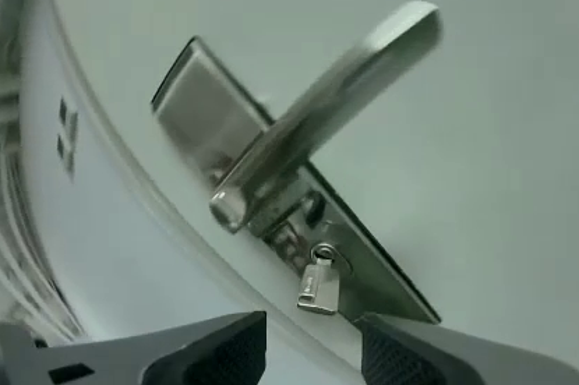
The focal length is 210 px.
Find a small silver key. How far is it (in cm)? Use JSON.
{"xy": [320, 281], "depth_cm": 13.1}
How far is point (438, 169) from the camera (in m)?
0.129
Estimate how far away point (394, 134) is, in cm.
12.7
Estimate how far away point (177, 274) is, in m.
0.357
